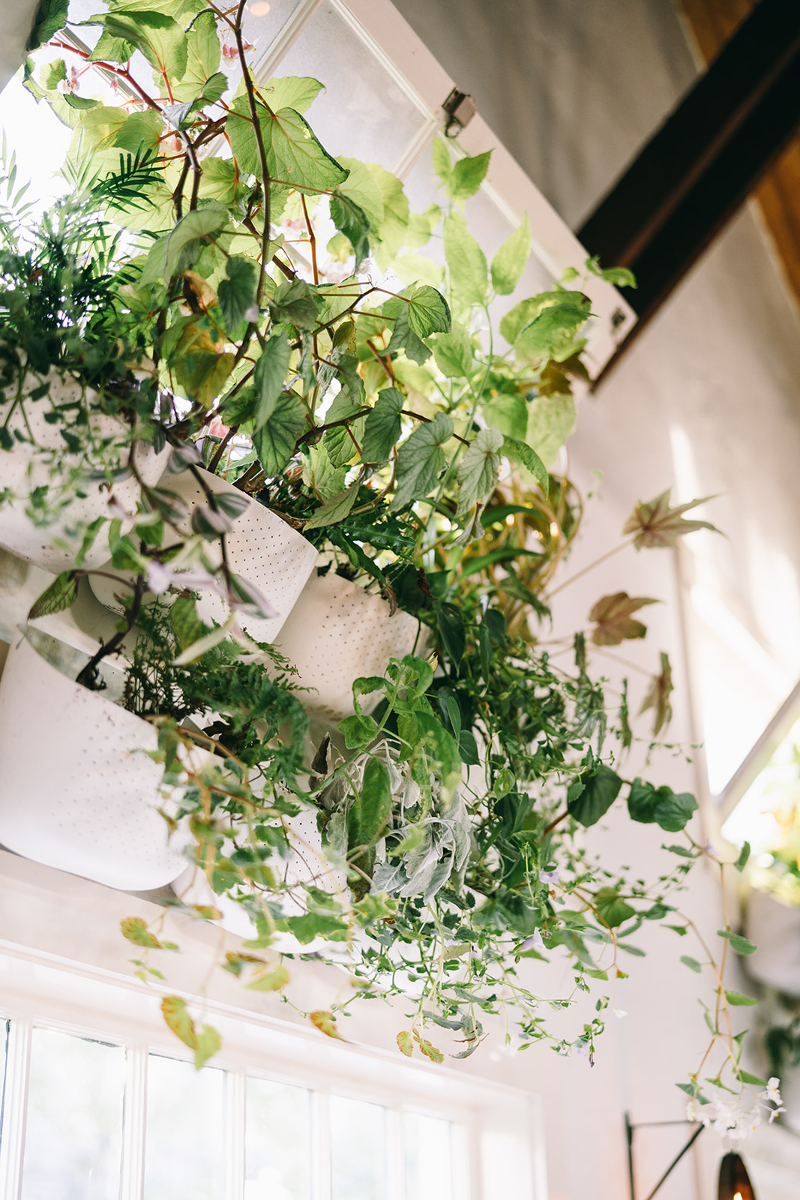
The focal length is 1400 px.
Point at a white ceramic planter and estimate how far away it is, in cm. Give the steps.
Location: (246, 557)
Edges: (160, 485), (304, 583)
Apparent span = √((304 − 160)² + (583 − 485)²) = 174 px
Physical span ≈ 14.4 cm
Depth = focal length × physical span / apparent span = 1400 × 14.4 / 174 = 115.9 cm
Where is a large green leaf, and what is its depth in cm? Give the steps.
Location: (282, 149)
Edges: (228, 114), (340, 184)
Apparent span = √((340 − 228)² + (184 − 114)²) = 132 px
Physical span ≈ 10.5 cm
Depth = focal length × physical span / apparent span = 1400 × 10.5 / 132 = 111.4 cm
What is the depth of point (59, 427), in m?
1.045
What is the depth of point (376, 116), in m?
1.662
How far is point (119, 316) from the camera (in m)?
1.134
